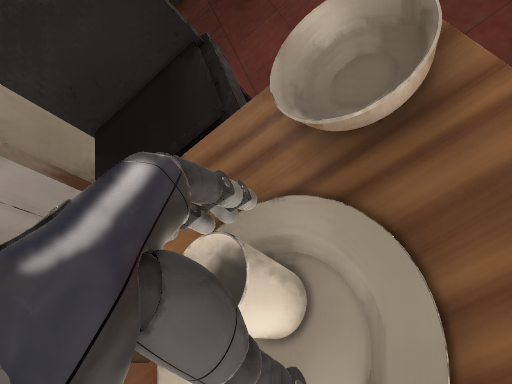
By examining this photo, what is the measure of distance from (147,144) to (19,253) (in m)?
0.93

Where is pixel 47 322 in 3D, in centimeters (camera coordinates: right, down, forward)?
(-4.0, 2.5, 6.7)

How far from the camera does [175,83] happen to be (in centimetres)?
100.7

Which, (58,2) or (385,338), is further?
(58,2)

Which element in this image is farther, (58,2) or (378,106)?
(58,2)

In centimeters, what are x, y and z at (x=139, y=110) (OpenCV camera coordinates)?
(-35.6, -24.9, 106.5)

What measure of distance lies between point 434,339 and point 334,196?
0.13 m

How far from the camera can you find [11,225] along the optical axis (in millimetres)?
1057

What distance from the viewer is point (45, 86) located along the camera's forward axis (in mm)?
1025

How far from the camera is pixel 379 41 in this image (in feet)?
1.09

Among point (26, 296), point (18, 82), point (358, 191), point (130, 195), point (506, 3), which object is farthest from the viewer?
point (506, 3)

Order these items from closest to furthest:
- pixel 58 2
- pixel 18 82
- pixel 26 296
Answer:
pixel 26 296, pixel 58 2, pixel 18 82

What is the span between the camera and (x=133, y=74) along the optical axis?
1075mm

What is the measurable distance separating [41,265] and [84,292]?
0.034ft

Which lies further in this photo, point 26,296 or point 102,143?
point 102,143

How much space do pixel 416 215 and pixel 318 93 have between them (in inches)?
6.20

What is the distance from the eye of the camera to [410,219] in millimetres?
260

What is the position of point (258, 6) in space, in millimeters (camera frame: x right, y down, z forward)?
(14, -1049, 1973)

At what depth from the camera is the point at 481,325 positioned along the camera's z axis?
0.21 meters

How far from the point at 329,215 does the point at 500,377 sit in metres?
0.14

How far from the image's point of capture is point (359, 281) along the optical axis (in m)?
0.25

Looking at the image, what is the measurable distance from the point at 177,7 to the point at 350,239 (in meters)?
2.82

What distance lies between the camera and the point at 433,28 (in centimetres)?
26.8
